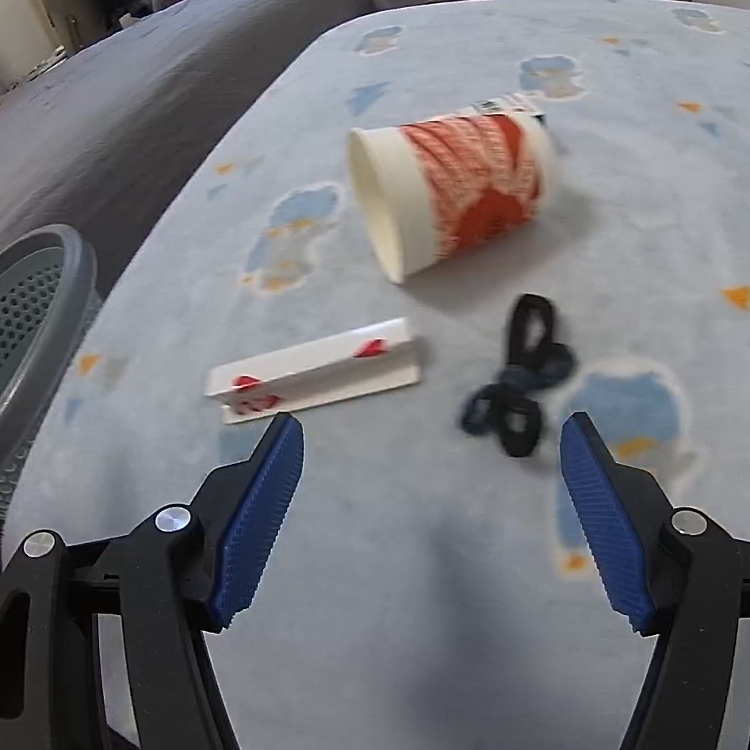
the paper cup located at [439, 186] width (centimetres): 6
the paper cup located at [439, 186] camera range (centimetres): 18
